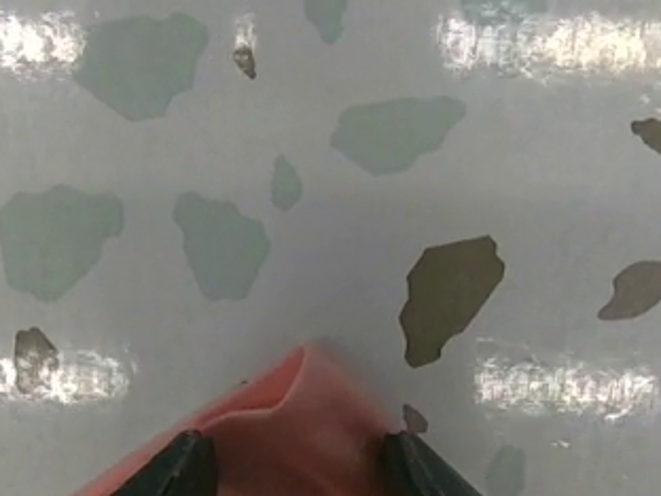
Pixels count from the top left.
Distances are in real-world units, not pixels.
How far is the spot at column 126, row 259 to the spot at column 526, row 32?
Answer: 7.4 centimeters
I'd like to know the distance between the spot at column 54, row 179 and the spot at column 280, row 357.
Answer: 4.9 centimeters
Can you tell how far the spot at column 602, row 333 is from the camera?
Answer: 14.5 centimeters
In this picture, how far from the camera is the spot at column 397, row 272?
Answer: 14.2 centimeters
